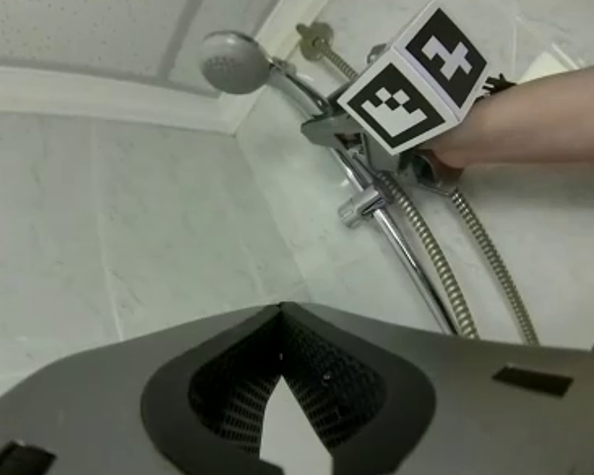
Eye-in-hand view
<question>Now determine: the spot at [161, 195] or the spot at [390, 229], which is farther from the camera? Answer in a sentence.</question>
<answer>The spot at [161, 195] sits farther back.</answer>
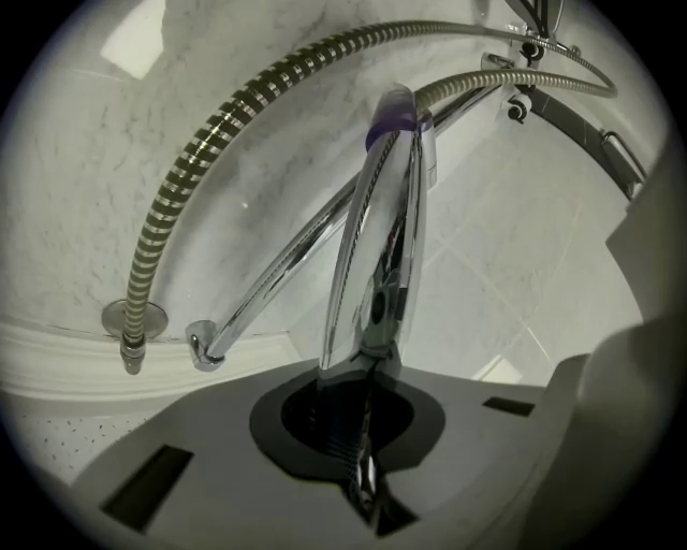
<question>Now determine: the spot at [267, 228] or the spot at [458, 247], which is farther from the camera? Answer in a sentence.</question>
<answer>The spot at [458, 247] sits farther back.</answer>
